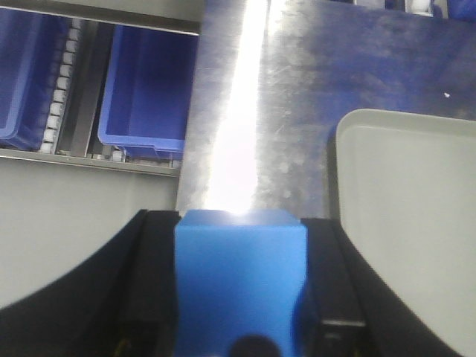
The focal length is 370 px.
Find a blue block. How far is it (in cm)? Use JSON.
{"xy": [240, 263], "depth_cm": 8.9}
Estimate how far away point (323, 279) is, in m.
0.086
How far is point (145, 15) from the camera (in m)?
0.471
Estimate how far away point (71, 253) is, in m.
0.980
